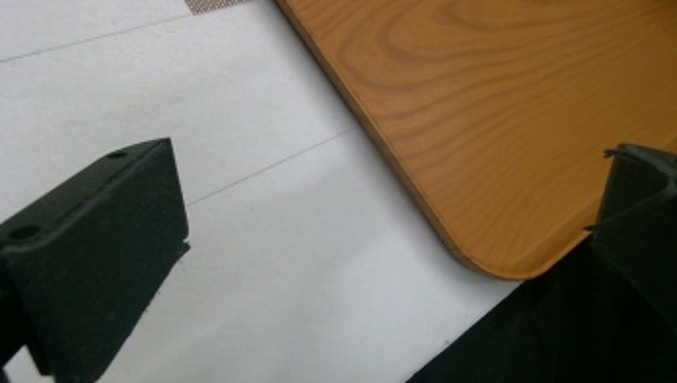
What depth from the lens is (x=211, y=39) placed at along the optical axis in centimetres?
21.2

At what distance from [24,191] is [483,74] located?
0.745ft

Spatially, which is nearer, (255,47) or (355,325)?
(355,325)

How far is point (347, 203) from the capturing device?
0.634 feet

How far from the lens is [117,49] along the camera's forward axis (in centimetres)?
19.7

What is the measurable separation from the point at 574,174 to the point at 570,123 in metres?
0.035

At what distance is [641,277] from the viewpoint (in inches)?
2.86

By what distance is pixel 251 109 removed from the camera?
20.1 centimetres

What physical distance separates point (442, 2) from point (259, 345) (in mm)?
222

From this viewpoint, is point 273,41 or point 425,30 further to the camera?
point 425,30

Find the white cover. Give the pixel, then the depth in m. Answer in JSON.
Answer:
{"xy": [242, 282], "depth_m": 0.168}

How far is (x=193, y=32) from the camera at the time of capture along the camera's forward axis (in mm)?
211

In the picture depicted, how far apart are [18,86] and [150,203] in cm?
14.4

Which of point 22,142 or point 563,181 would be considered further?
point 563,181

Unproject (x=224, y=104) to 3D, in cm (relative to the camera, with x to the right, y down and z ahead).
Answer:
(-5.2, -4.1, 19.9)

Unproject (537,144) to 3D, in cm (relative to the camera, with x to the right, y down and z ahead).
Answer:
(11.2, -2.6, 23.1)

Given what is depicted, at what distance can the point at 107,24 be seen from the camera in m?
0.201

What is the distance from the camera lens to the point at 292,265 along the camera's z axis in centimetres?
17.5
